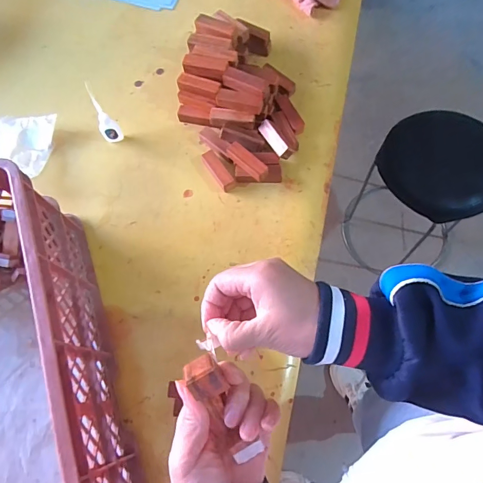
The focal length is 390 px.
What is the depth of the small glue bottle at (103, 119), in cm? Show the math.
Edge pixels: (85, 83), (118, 142)
Physical size ~ 11.7 cm
Size in the image = sqrt((118 - 85)**2 + (142 - 83)**2) = 68 px
Distance = focal length * physical size / size in the image = 390 * 11.7 / 68 = 67.1 cm
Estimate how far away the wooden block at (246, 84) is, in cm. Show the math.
Edge pixels: (223, 74), (269, 93)
Physical size ~ 8.3 cm
Size in the image = sqrt((269 - 223)**2 + (93 - 74)**2) = 50 px
Distance = focal length * physical size / size in the image = 390 * 8.3 / 50 = 64.7 cm
